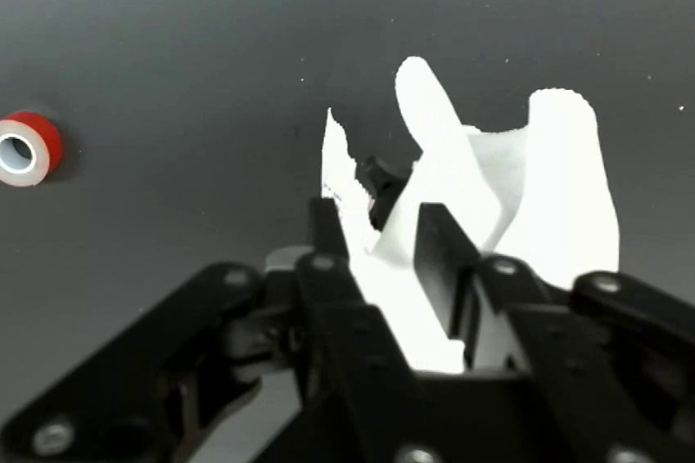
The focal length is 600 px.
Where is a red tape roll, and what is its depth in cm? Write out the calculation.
Position in the image: (23, 150)
Edges: (6, 117), (39, 183)
Apparent size = √((39 − 6)² + (183 − 117)²) = 74 px
Real size ≈ 5.3 cm
Depth = focal length × real size / apparent size = 600 × 5.3 / 74 = 43.0 cm
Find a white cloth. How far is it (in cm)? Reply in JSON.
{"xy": [550, 214], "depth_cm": 19.4}
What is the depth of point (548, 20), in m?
0.40
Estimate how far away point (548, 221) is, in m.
0.19
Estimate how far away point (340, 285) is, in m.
0.12
